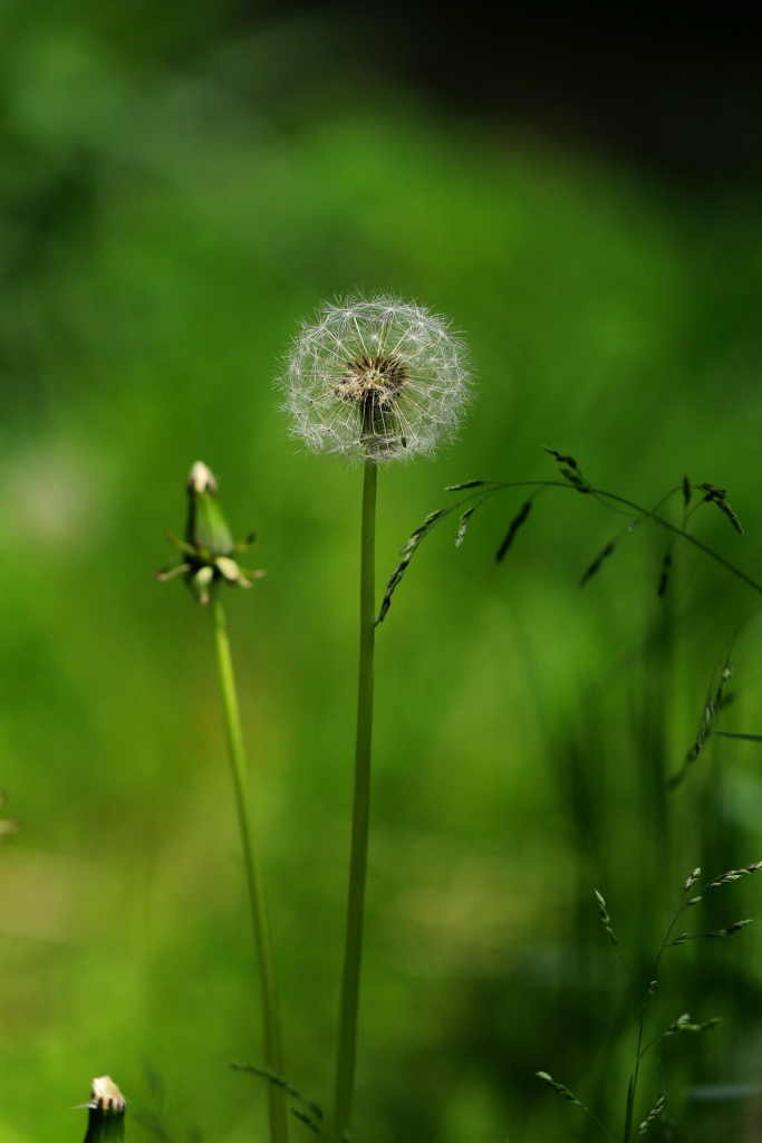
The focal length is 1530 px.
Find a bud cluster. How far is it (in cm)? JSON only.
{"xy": [208, 541], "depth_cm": 34.7}
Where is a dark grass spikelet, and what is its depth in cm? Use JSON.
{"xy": [706, 723], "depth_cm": 31.3}
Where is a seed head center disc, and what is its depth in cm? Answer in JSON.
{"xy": [372, 381], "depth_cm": 32.5}
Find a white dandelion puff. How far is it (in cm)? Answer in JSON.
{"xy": [376, 380], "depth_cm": 32.5}
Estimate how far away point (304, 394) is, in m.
0.337
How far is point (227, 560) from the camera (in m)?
0.343
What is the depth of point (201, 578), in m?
0.345
